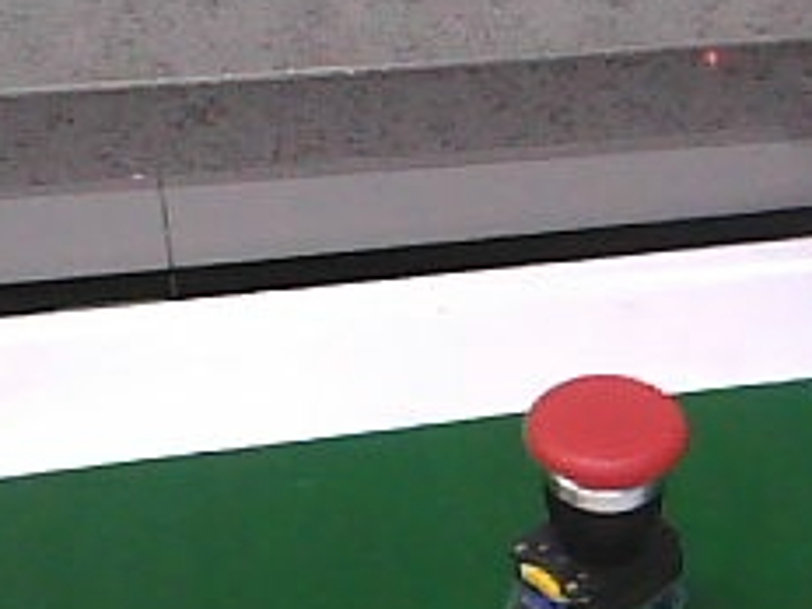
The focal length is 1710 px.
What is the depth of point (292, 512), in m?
0.478
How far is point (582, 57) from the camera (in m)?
0.632
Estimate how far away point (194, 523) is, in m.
0.476
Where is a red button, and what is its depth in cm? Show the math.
Location: (610, 435)
Edges: (526, 432), (687, 432)
Apparent size = 687 − 526 = 161 px
Real size ≈ 3.6 cm
Depth = focal length × real size ÷ apparent size = 1710 × 3.6 ÷ 161 = 38.2 cm
